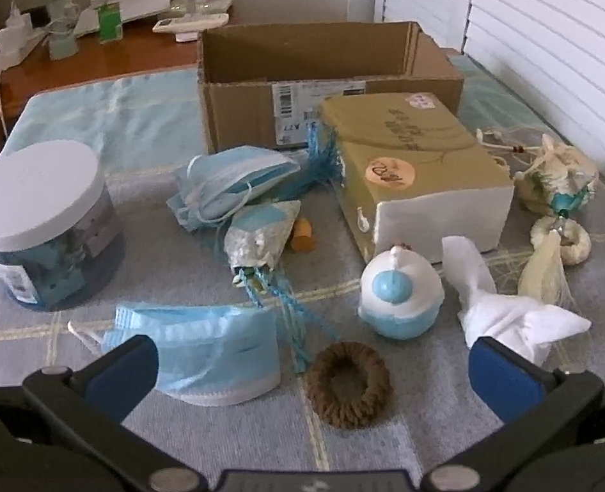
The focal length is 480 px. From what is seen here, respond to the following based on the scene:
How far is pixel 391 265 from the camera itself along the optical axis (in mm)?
243

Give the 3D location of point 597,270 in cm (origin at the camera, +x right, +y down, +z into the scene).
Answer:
(21.2, 2.0, 29.8)

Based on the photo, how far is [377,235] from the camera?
27.9 centimetres

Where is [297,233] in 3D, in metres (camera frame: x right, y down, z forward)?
(-0.004, -0.008, 0.315)

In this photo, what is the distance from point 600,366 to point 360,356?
0.493 ft

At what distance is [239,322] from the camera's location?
21.2 cm

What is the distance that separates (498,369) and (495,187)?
0.186 m

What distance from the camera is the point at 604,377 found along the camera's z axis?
236 millimetres

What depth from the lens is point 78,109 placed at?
474 millimetres

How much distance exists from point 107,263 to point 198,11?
0.675m

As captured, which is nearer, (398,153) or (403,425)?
(403,425)

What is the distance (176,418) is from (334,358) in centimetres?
8.9

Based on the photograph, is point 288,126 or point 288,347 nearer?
point 288,347

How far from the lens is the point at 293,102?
1.216 feet

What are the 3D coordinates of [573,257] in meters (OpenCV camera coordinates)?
(0.189, 0.010, 0.295)

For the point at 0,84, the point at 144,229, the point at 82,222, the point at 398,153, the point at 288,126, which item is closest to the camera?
the point at 82,222

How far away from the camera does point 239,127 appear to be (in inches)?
14.97

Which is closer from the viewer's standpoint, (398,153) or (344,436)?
(344,436)

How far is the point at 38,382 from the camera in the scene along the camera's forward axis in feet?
0.279

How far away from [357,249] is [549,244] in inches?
5.22

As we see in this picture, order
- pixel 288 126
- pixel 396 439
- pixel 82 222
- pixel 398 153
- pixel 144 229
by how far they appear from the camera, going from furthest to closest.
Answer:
pixel 288 126 > pixel 144 229 > pixel 398 153 > pixel 82 222 > pixel 396 439

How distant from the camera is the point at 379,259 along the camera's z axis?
254 mm

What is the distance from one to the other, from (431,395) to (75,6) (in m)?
0.855
